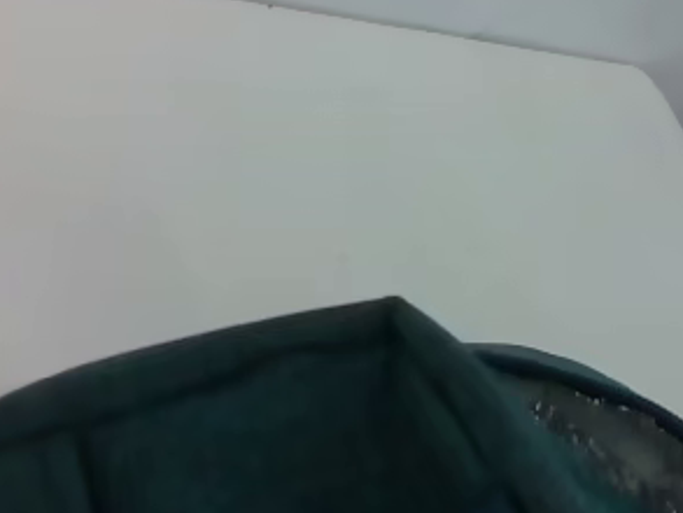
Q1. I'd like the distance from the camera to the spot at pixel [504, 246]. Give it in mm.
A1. I'd say 678 millimetres.

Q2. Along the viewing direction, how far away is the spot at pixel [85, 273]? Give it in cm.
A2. Around 47.2 centimetres.

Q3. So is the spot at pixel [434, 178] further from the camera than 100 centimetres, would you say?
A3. No

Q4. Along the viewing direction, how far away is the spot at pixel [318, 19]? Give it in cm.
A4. I'd estimate 65.8 centimetres.

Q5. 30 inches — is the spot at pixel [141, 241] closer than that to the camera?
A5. Yes

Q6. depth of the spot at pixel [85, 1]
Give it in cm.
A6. Depth: 54.6 centimetres.

